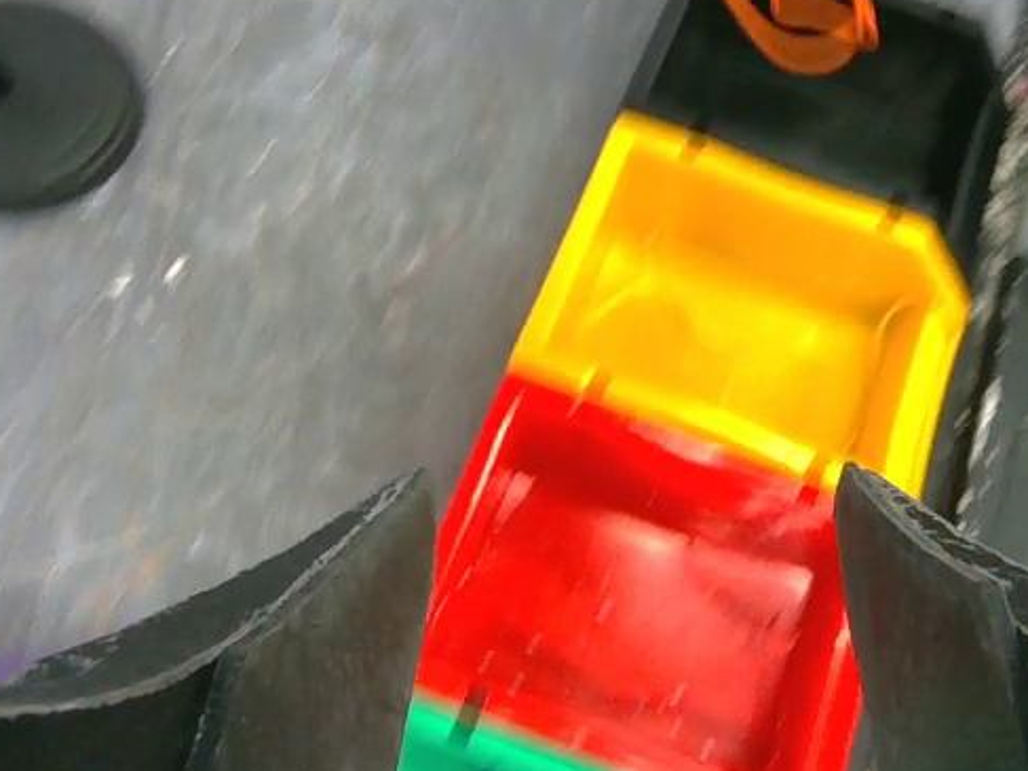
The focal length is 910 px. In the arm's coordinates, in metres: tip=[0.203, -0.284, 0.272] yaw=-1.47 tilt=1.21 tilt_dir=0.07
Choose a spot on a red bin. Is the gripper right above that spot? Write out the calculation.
Red bin: at (646, 609)
Going straight down, the gripper lands at: (593, 618)
Error right in the image: about 0.023 m
Error up in the image: about 0.004 m
Image right, in the arm's axes = (cos(yaw), sin(yaw)) = (cos(-1.47), sin(-1.47)) = (0.101, -0.995)
Image up, in the arm's axes = (-sin(yaw), cos(yaw)) = (0.995, 0.101)
Move = error right * image right + error up * image up = 0.023 * (0.101, -0.995) + 0.004 * (0.995, 0.101) = (0.006, -0.022) m
Target = tip + move = (0.203, -0.284) + (0.006, -0.022) = (0.209, -0.306) m
Length of the move = sqrt(0.006^2 + (-0.022)^2) = 0.023 m
Lined up (within 0.02 m)? 0.023 >= 0.02, so no
